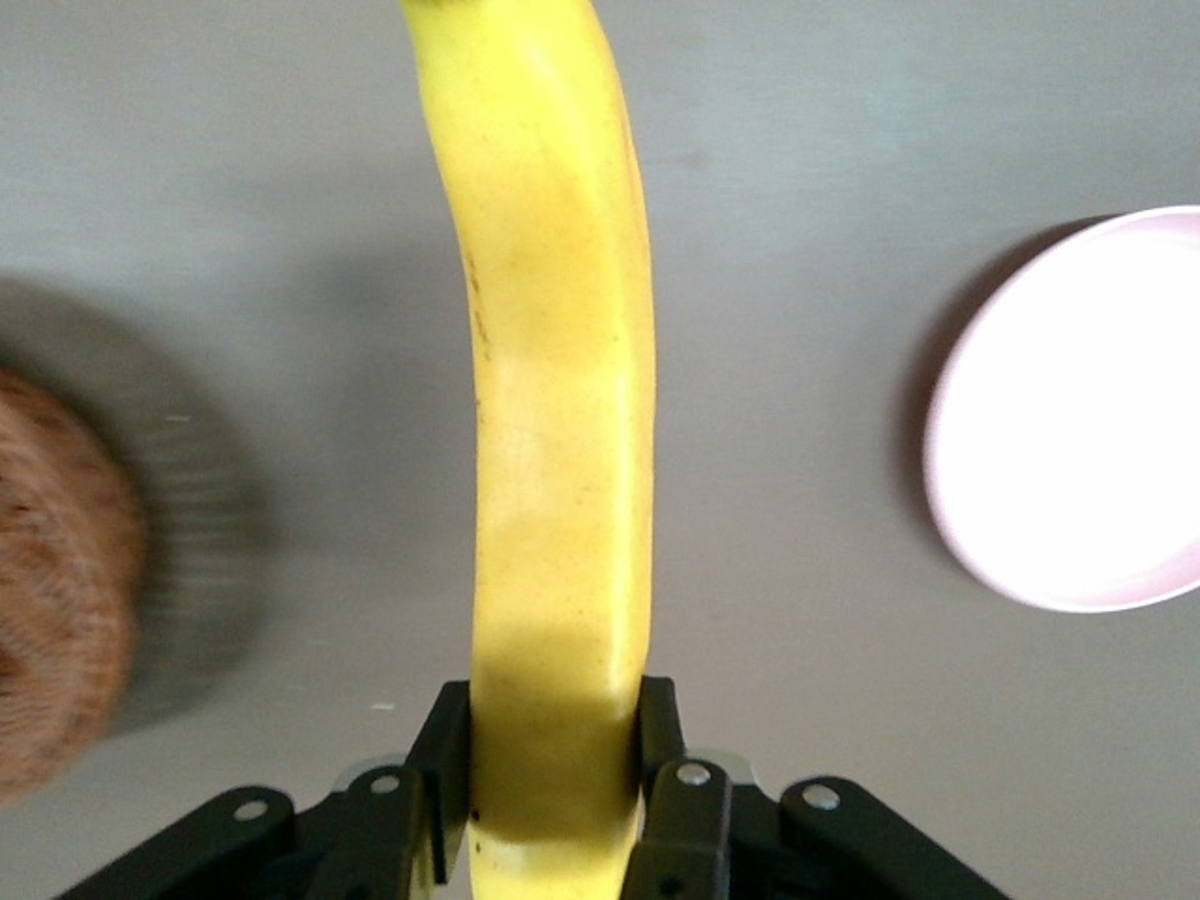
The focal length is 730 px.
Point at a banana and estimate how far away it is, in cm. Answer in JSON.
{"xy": [555, 375], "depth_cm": 12.9}
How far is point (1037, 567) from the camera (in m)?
0.366
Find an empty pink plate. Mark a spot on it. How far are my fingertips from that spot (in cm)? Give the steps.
Where the fingertips would meet: at (556, 717), depth ≈ 16.4 cm
Empty pink plate: at (1088, 415), depth ≈ 34.8 cm
Ahead = object depth − fingertip depth = 34.8 − 16.4 = 18.4 cm
Right of the fingertips ≈ 24.5 cm
Down from the fingertips ≈ -7.8 cm
Total distance = √(ahead² + right² + down²) = √(18.4² + 24.5² + (-7.8)²) = 31.6 cm
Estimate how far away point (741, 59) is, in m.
0.306
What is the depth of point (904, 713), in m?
0.410
